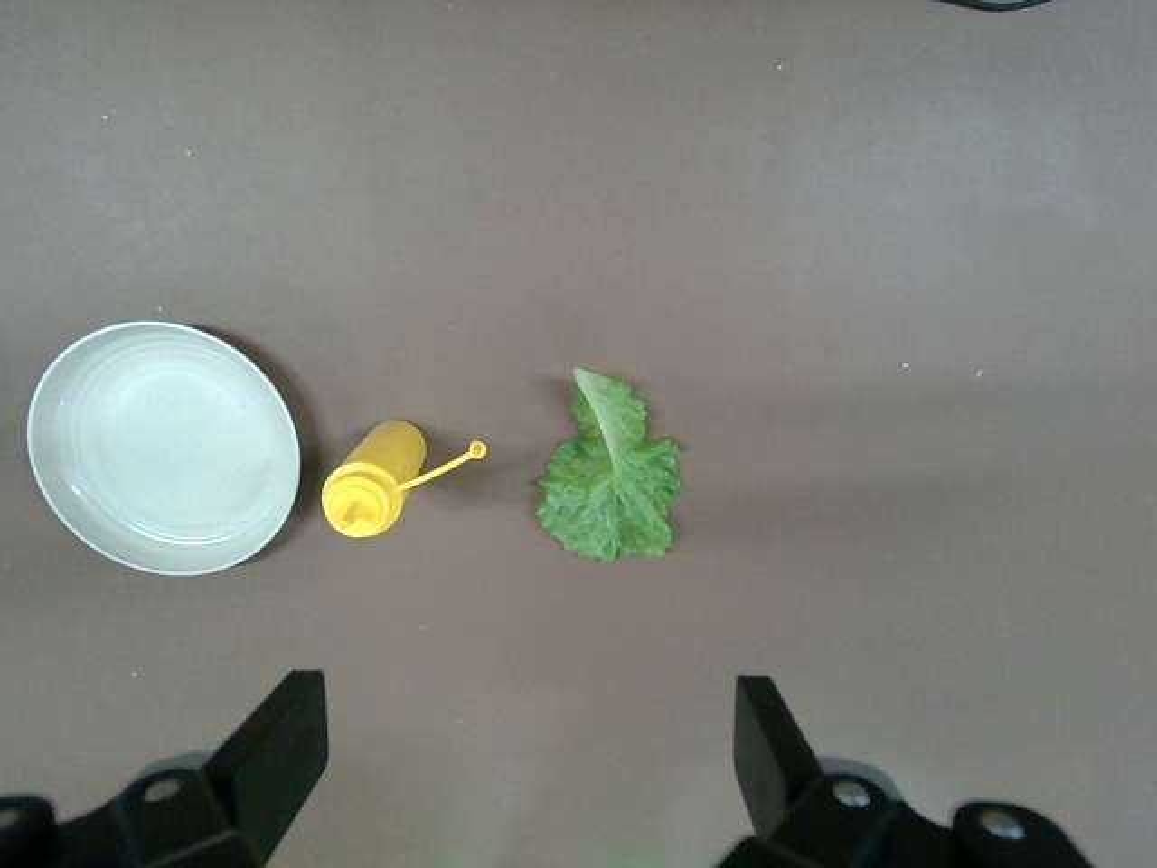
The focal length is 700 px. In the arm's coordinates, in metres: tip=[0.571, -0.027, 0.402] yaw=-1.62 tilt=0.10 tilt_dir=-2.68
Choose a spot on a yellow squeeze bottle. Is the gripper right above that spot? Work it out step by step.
Yellow squeeze bottle: pixel (367, 489)
Where the gripper would land: (538, 409)
Error right in the picture ~ -0.100 m
Error up in the picture ~ -0.021 m
Picture right, in the arm's axes = (cos(yaw), sin(yaw)) = (cos(-1.62), sin(-1.62)) = (-0.049, -0.999)
Picture up, in the arm's axes = (-sin(yaw), cos(yaw)) = (0.999, -0.049)
Move = error right * picture right + error up * picture up = -0.100 * (-0.049, -0.999) + (-0.021) * (0.999, -0.049) = (-0.016, 0.101) m
New position = tip + move = (0.571, -0.027) + (-0.016, 0.101) = (0.555, 0.074) m
Length of the move = sqrt((-0.016)**2 + 0.101**2) = 0.102 m
Lined up (within 0.02 m)? 0.102 >= 0.02, so no
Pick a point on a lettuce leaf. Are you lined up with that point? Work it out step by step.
Lettuce leaf: pixel (611, 480)
Where the gripper would land: (538, 409)
Error right in the picture ~ 0.056 m
Error up in the picture ~ -0.054 m
Picture right, in the arm's axes = (cos(yaw), sin(yaw)) = (cos(-1.62), sin(-1.62)) = (-0.049, -0.999)
Picture up, in the arm's axes = (-sin(yaw), cos(yaw)) = (0.999, -0.049)
Move = error right * picture right + error up * picture up = 0.056 * (-0.049, -0.999) + (-0.054) * (0.999, -0.049) = (-0.057, -0.053) m
New position = tip + move = (0.571, -0.027) + (-0.057, -0.053) = (0.514, -0.080) m
Length of the move = sqrt((-0.057)**2 + (-0.053)**2) = 0.078 m
Lined up (within 0.02 m)? 0.078 >= 0.02, so no
